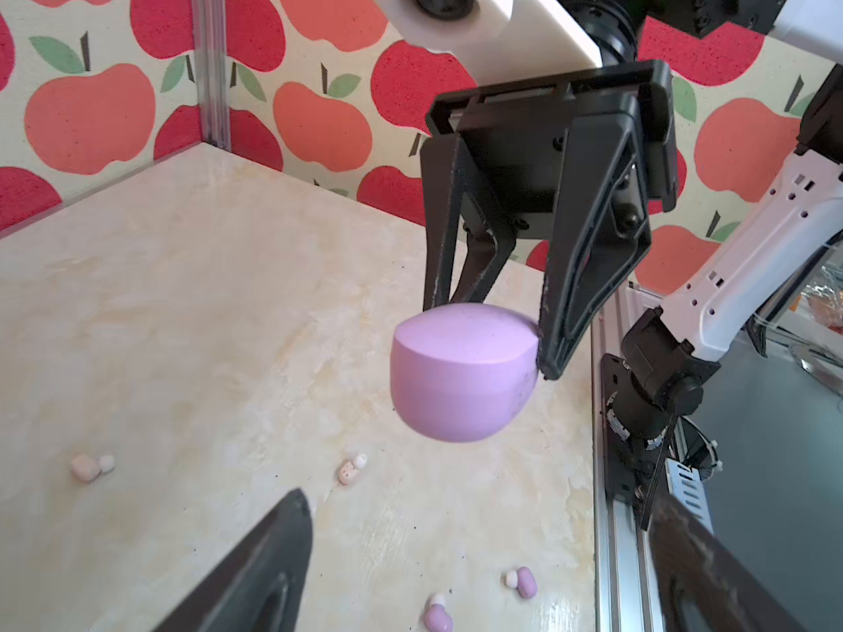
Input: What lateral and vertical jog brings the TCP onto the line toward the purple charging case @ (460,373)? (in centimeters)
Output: 0.5 centimetres to the left; 1.1 centimetres up
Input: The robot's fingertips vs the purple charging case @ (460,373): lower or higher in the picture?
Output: lower
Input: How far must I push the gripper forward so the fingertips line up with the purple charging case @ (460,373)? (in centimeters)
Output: 2.8 centimetres
